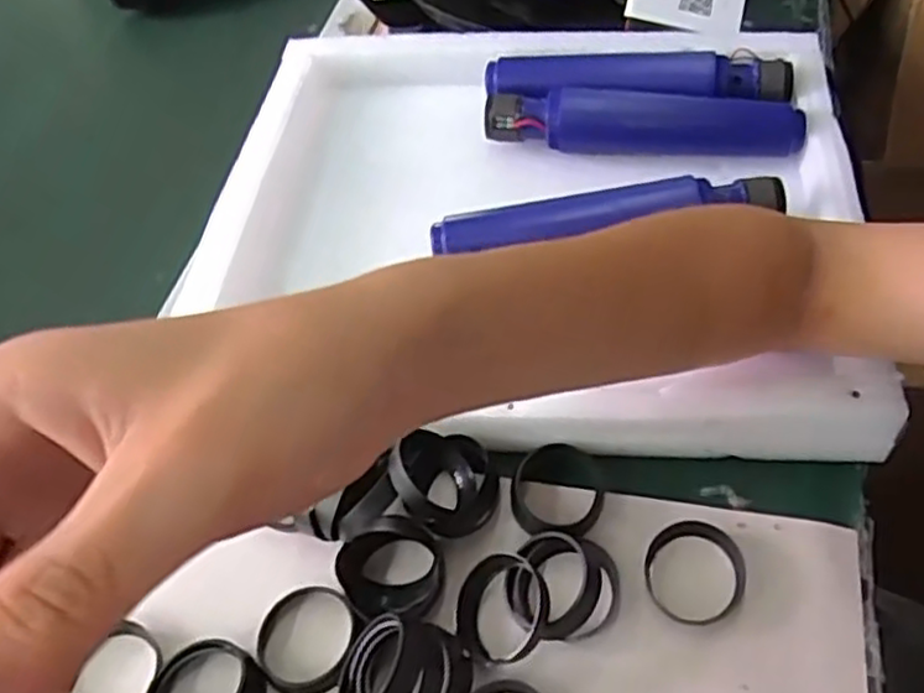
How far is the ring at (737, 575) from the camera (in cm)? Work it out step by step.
Edges: (696, 520), (696, 626)
Physical size ≈ 4.7 cm
Size in the image = 626 - 520 = 106 px
Focal length ≈ 810 px
Distance from the camera = focal length * physical size / size in the image = 810 * 4.7 / 106 = 35.9 cm
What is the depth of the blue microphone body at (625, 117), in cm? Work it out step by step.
Edges: (484, 119), (807, 127)
Physical size ≈ 19.7 cm
Size in the image = sqrt((807 - 484)^2 + (127 - 119)^2) = 323 px
Distance from the camera = focal length * physical size / size in the image = 810 * 19.7 / 323 = 49.4 cm
